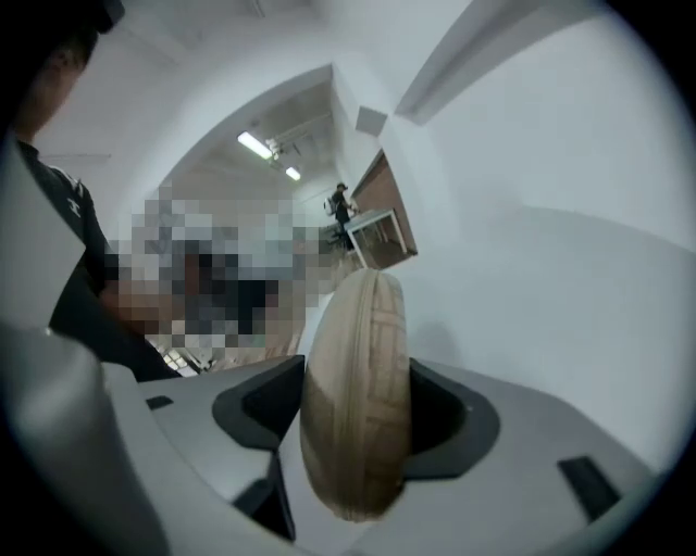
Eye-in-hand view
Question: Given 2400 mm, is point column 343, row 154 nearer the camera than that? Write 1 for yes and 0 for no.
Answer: 0

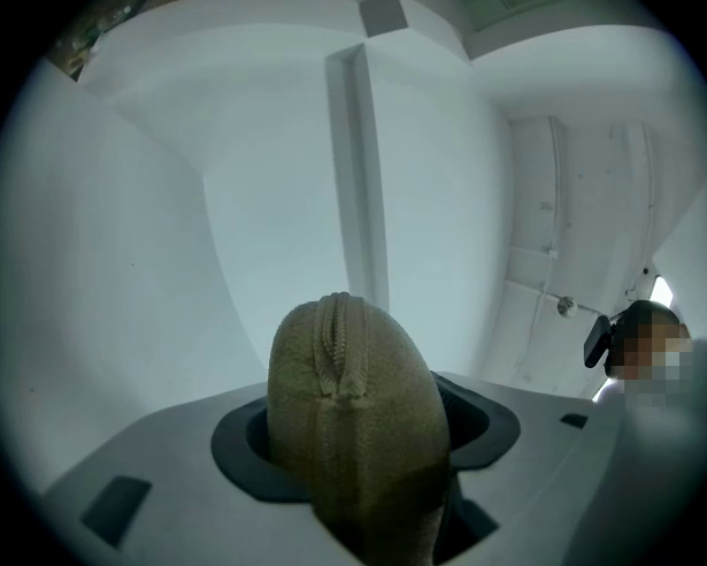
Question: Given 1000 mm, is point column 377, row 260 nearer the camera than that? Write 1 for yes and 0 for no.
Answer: 1

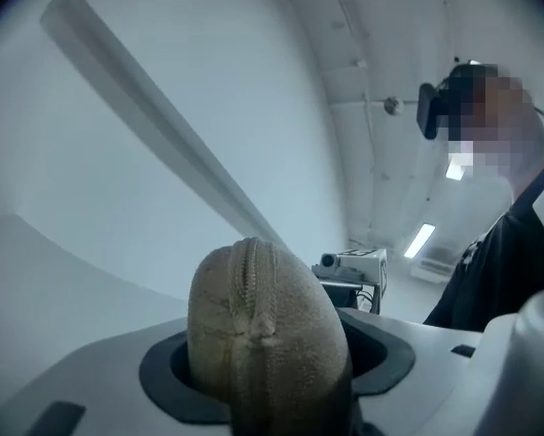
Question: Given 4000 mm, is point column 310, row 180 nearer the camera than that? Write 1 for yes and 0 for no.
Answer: 1

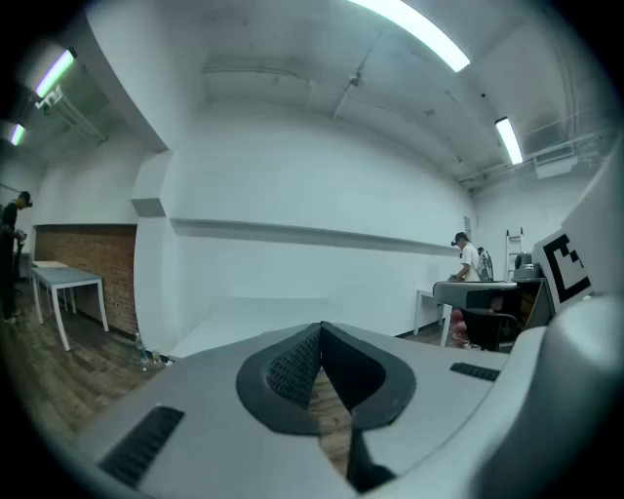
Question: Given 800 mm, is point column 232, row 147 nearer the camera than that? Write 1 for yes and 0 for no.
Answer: 0

